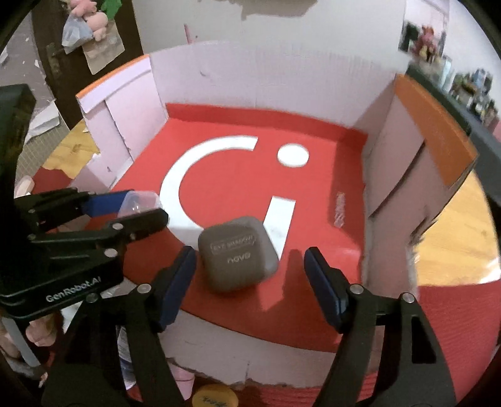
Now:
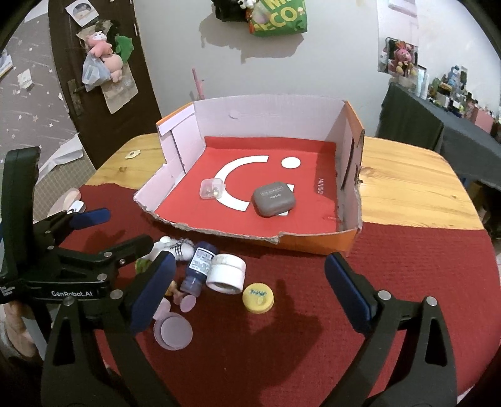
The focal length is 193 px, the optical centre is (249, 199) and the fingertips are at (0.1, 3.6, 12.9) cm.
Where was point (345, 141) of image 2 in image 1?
[388, 134]
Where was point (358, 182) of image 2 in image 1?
[417, 242]
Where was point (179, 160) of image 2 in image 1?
[121, 144]
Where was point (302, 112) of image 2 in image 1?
[320, 76]
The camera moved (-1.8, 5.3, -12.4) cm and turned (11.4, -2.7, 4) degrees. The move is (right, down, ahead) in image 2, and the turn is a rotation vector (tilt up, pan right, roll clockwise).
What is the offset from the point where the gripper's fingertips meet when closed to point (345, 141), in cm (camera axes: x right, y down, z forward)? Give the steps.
In image 1: (388, 134)
Lens distortion: too large to triangulate
Depth by eye ≈ 26.8 cm
Right of the camera ≈ 15.2 cm
Down from the camera ≈ -9.3 cm
From the fingertips = (right, down, depth) − fingertips = (15.2, -9.3, 26.8) − (0.1, 3.6, 12.9) = (15.1, -12.9, 13.9) cm
Is that point where the fingertips would close? no
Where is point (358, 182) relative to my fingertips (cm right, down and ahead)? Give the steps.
In image 1: (417, 242)
Lens distortion: too large to triangulate
Depth by eye ≈ 19.3 cm
Right of the camera ≈ 12.3 cm
Down from the camera ≈ -2.0 cm
From the fingertips = (right, down, depth) − fingertips = (12.3, -2.0, 19.3) − (0.1, 3.6, 12.9) = (12.2, -5.6, 6.4) cm
Is that point where the fingertips would close? no
